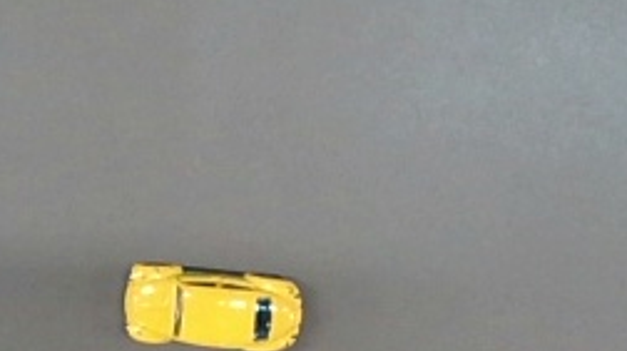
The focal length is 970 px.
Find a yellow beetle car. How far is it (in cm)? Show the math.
Position in the image: (222, 309)
Endpoints: (124, 300), (303, 317)
Size in the image = sqrt((303 - 124)**2 + (317 - 300)**2) = 180 px
Physical size ~ 10.5 cm
Depth = focal length * physical size / size in the image = 970 * 10.5 / 180 = 56.6 cm
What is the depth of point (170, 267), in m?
0.573
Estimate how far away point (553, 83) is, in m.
0.557
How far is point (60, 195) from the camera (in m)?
0.592
